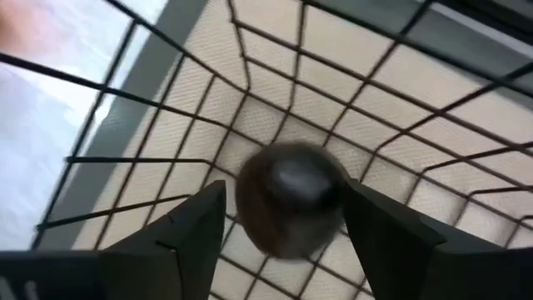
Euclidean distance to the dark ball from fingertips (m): 0.007
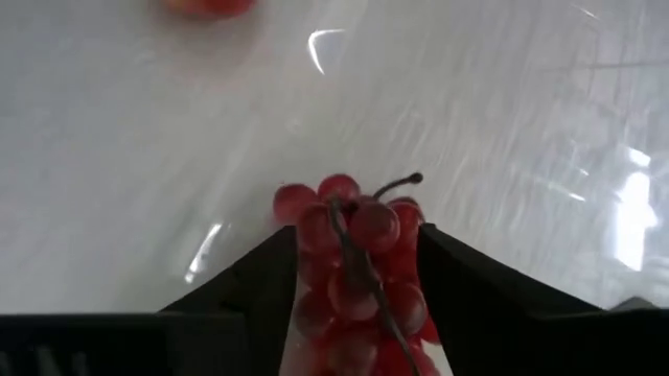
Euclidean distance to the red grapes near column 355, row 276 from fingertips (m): 0.010
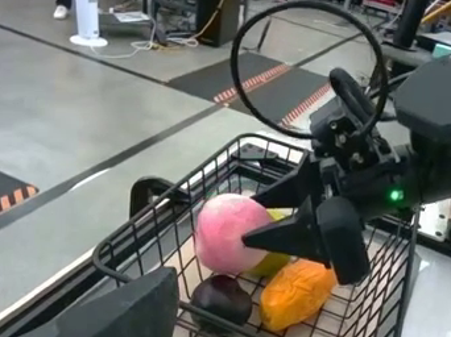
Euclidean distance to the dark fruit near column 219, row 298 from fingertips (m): 0.293
